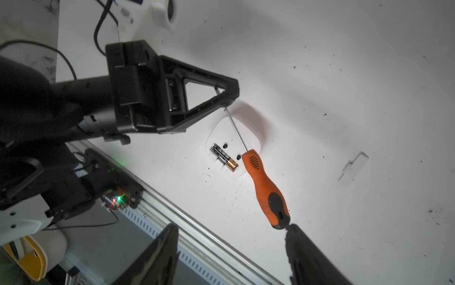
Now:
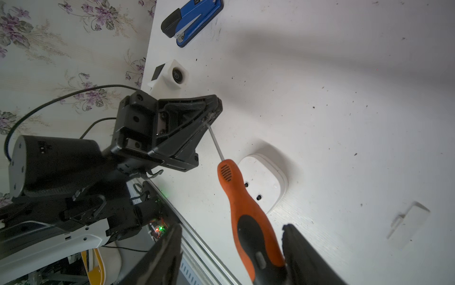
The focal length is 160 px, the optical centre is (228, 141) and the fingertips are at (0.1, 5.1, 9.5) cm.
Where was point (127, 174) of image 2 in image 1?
[87, 134]
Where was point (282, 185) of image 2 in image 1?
[261, 144]
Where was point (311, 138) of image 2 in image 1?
[288, 99]
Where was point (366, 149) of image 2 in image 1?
[333, 109]
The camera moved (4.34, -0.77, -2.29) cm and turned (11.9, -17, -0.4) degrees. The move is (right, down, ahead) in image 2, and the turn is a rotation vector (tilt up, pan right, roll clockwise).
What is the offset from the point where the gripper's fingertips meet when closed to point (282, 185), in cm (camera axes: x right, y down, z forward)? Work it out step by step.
Same point in image 1: (261, 144)
Lens distortion: small
With the camera's turn undone = (261, 144) rotated by (-11.9, 17, 0.4) degrees = (317, 181)
Parallax in x = 317 - 282 = 35 px
Pixels from centre = 317 - 228 = 89 px
Depth = (focal length * move right - pixels from centre * move ahead) / parallax = (160 * 4.34 - 89 * (-2.29)) / 35 = (694.4 - (-203.81)) / 35 = 898.21 / 35 = 25.7 cm
Right of the camera ~ 8.6 cm
Down from the camera ~ 6.6 cm
From the fingertips = (right, down, depth) - fingertips = (8.6, 6.6, 25.7) - (0.1, 5.1, 9.5) = (8.5, 1.5, 16.2) cm
Is that point where the fingertips would close? no
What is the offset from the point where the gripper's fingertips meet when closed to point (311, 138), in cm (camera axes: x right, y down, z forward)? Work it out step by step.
Same point in image 1: (288, 99)
Lens distortion: small
With the camera's turn undone = (288, 99) rotated by (-11.9, 17, 0.4) degrees = (348, 130)
Parallax in x = 348 - 311 = 37 px
Pixels from centre = 348 - 228 = 120 px
Depth = (focal length * move right - pixels from centre * move ahead) / parallax = (160 * 4.34 - 120 * (-2.29)) / 37 = (694.4 - (-274.8)) / 37 = 969.2 / 37 = 26.2 cm
Right of the camera = (x - centre x) * depth / focal length = (311 - 228) * 26.2 / 160 = 13.6 cm
Down from the camera = (y - centre y) * depth / focal length = (138 - 141) * 26.2 / 160 = -0.5 cm
From the fingertips = (right, down, depth) - fingertips = (13.6, -0.5, 26.2) - (0.1, 5.1, 9.5) = (13.5, -5.6, 16.7) cm
Is that point where the fingertips would close? no
